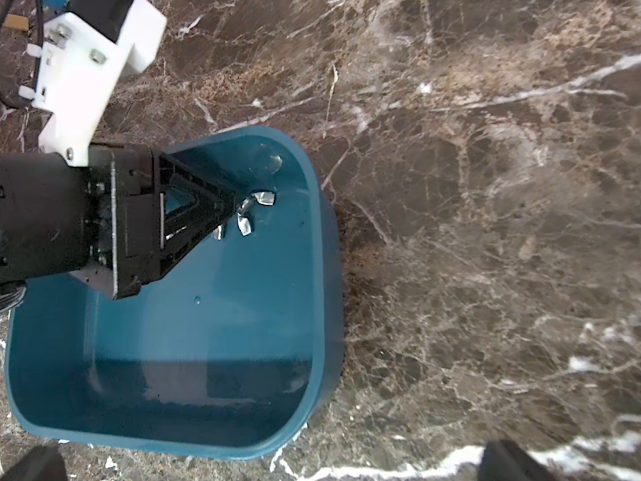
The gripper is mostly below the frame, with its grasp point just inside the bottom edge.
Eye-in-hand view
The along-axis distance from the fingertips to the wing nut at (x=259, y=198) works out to 22.0 centimeters.
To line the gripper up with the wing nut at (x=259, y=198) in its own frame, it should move 0.5 centimeters to the left and 3.2 centimeters down.
